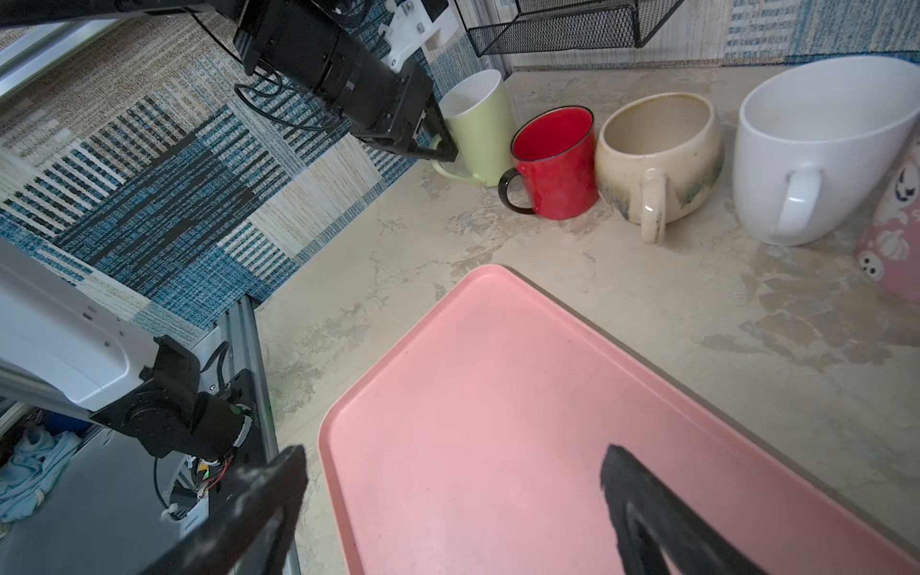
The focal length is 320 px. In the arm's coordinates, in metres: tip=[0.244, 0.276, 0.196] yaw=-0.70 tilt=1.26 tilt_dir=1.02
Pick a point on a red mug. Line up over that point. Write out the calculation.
Red mug: pixel (554, 128)
Going straight down, the gripper lands at: (567, 546)
Error right in the image ≈ 0.087 m (as if seen from straight overhead; perspective puts the point's pixel left of the landing spot)
Error up in the image ≈ 0.357 m
Image right, in the arm's axes = (cos(yaw), sin(yaw)) = (cos(-0.70), sin(-0.70)) = (0.765, -0.644)
Image up, in the arm's axes = (-sin(yaw), cos(yaw)) = (0.644, 0.765)
Move = error right × image right + error up × image up = 0.087 × (0.765, -0.644) + 0.357 × (0.644, 0.765) = (0.296, 0.217) m
New position = tip + move = (0.244, 0.276) + (0.296, 0.217) = (0.540, 0.493) m
Length of the move = √(0.296² + 0.217²) = 0.367 m
Lined up before the move (within 0.02 m)? 0.367 ≥ 0.02, so no
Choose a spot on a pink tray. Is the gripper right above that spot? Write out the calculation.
Pink tray: pixel (465, 440)
Going straight down, the gripper lands at: (567, 546)
Error right in the image ≈ -0.070 m
Error up in the image ≈ 0.074 m
Image right, in the arm's axes = (cos(yaw), sin(yaw)) = (cos(-0.70), sin(-0.70)) = (0.765, -0.644)
Image up, in the arm's axes = (-sin(yaw), cos(yaw)) = (0.644, 0.765)
Move = error right × image right + error up × image up = -0.070 × (0.765, -0.644) + 0.074 × (0.644, 0.765) = (-0.006, 0.102) m
New position = tip + move = (0.244, 0.276) + (-0.006, 0.102) = (0.238, 0.378) m
Length of the move = √((-0.006)² + 0.102²) = 0.102 m
Lined up (within 0.02 m)? 0.102 ≥ 0.02, so no
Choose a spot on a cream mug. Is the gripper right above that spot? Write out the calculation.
Cream mug: pixel (659, 156)
Going straight down, the gripper lands at: (567, 546)
Error right in the image ≈ 0.143 m
Error up in the image ≈ 0.214 m
Image right, in the arm's axes = (cos(yaw), sin(yaw)) = (cos(-0.70), sin(-0.70)) = (0.765, -0.644)
Image up, in the arm's axes = (-sin(yaw), cos(yaw)) = (0.644, 0.765)
Move = error right × image right + error up × image up = 0.143 × (0.765, -0.644) + 0.214 × (0.644, 0.765) = (0.247, 0.072) m
New position = tip + move = (0.244, 0.276) + (0.247, 0.072) = (0.491, 0.348) m
Length of the move = √(0.247² + 0.072²) = 0.257 m
Lined up (within 0.02 m)? 0.257 ≥ 0.02, so no
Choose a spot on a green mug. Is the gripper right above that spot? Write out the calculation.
Green mug: pixel (480, 114)
Going straight down, the gripper lands at: (567, 546)
Error right in the image ≈ 0.016 m (as if seen from straight overhead; perspective puts the point's pixel left of the landing spot)
Error up in the image ≈ 0.334 m
Image right, in the arm's axes = (cos(yaw), sin(yaw)) = (cos(-0.70), sin(-0.70)) = (0.765, -0.644)
Image up, in the arm's axes = (-sin(yaw), cos(yaw)) = (0.644, 0.765)
Move = error right × image right + error up × image up = 0.016 × (0.765, -0.644) + 0.334 × (0.644, 0.765) = (0.227, 0.245) m
New position = tip + move = (0.244, 0.276) + (0.227, 0.245) = (0.471, 0.521) m
Length of the move = √(0.227² + 0.245²) = 0.334 m
Lined up (within 0.02 m)? 0.334 ≥ 0.02, so no
